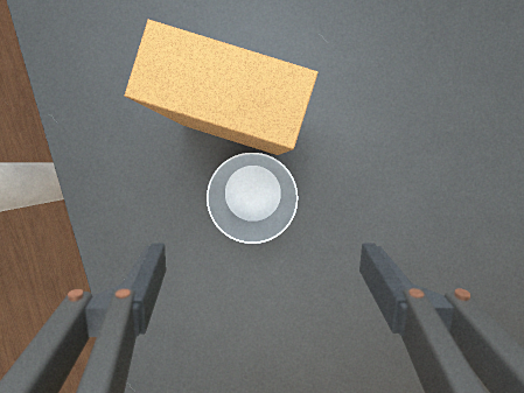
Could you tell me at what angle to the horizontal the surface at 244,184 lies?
0 deg
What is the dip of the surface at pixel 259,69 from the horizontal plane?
0 deg
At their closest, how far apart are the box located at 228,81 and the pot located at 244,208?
0.006 metres
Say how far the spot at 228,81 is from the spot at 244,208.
0.269 metres
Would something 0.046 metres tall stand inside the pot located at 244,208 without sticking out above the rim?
yes
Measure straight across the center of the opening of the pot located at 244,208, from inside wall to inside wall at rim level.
0.102 metres
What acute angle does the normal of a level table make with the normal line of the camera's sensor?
5 deg
